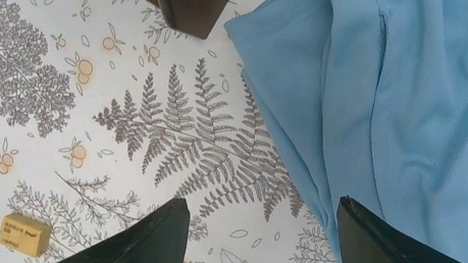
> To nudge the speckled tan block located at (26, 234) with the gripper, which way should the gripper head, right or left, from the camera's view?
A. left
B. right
A. left
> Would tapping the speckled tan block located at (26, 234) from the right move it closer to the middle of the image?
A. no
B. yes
A. no
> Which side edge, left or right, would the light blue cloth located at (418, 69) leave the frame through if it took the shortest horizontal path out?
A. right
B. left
A. right
